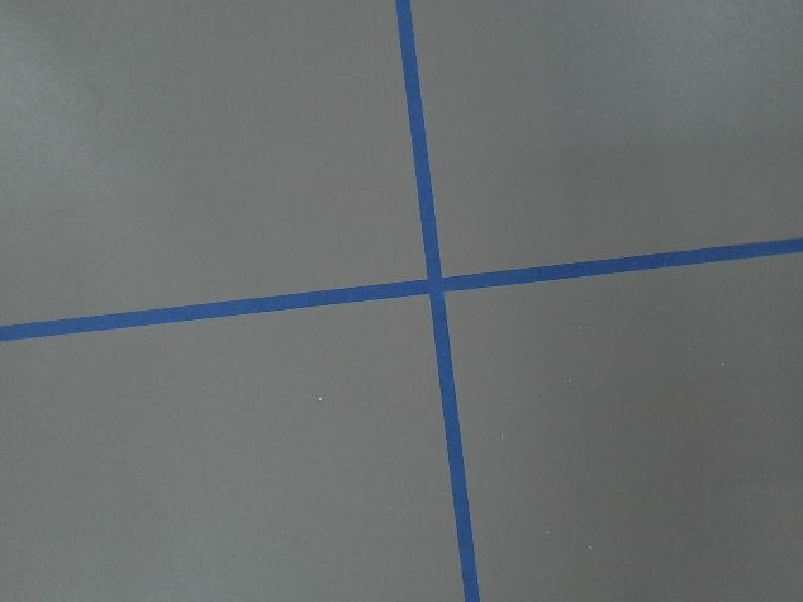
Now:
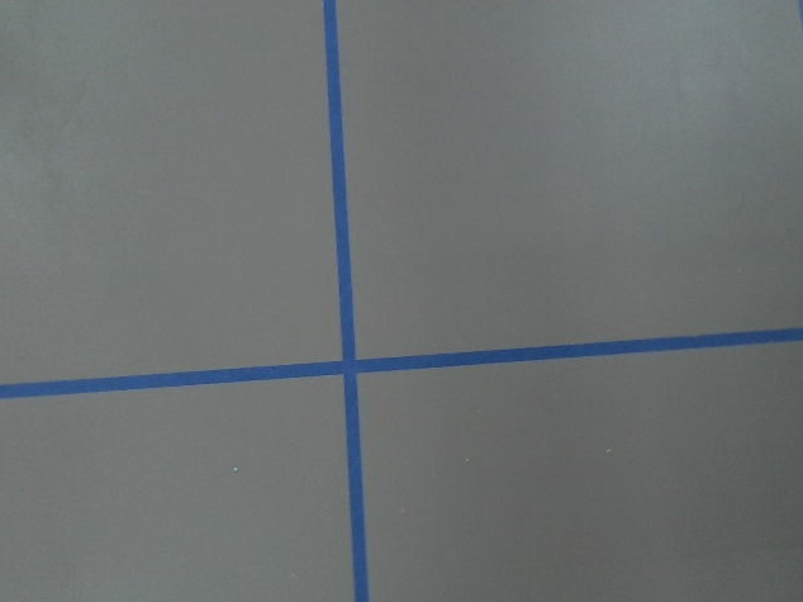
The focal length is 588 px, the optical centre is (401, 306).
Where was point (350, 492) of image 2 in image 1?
[443, 419]
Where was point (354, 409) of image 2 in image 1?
[442, 331]
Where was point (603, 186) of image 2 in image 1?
[709, 73]
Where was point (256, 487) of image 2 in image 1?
[342, 418]
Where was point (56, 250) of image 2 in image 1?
[108, 171]
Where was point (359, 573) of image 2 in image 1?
[457, 504]
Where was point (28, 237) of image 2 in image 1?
[77, 158]
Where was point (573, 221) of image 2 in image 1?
[676, 113]
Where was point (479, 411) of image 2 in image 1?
[579, 328]
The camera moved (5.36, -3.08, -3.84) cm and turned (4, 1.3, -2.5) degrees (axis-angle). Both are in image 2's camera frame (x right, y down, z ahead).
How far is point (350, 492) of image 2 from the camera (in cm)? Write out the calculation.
Match in image 1: (443, 419)
Lens distortion: small
Corrected for the turn = (443, 419) rotated by (-4, -1.3, 2.5) degrees = (424, 464)
Parallax in x = 424 - 350 = 74 px
Pixels from centre = 424 - 401 = 23 px
Depth = (focal length * move right - pixels from centre * move ahead) / parallax = (588 * 5.36 - 23 * (-3.84)) / 74 = (3151.68 - (-88.32)) / 74 = 3240 / 74 = 43.8 cm
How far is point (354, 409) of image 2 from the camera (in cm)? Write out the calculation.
Match in image 1: (442, 331)
Lens distortion: small
Corrected for the turn = (442, 331) rotated by (-4, -1.3, 2.5) degrees = (427, 374)
Parallax in x = 427 - 354 = 73 px
Pixels from centre = 427 - 401 = 26 px
Depth = (focal length * move right - pixels from centre * move ahead) / parallax = (588 * 5.36 - 26 * (-3.84)) / 73 = (3151.68 - (-99.84)) / 73 = 3251.52 / 73 = 44.5 cm
